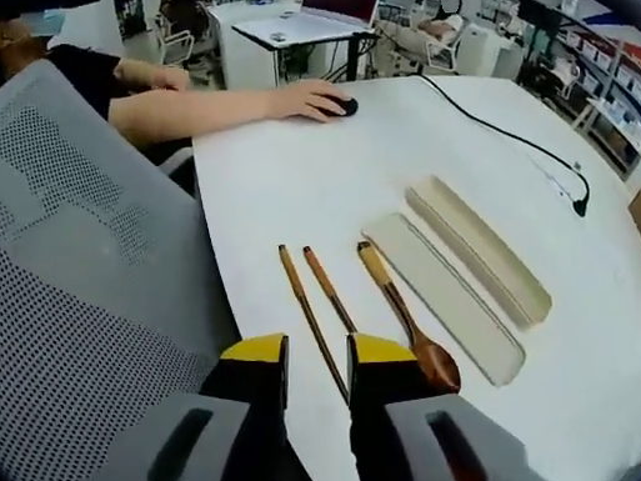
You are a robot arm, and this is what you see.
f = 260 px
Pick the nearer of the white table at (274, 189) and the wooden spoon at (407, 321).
wooden spoon
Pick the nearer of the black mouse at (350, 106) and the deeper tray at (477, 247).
deeper tray
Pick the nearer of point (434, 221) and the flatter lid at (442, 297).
flatter lid at (442, 297)
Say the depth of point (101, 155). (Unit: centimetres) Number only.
16.3
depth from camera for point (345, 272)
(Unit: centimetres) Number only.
26.7
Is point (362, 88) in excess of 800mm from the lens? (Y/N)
N
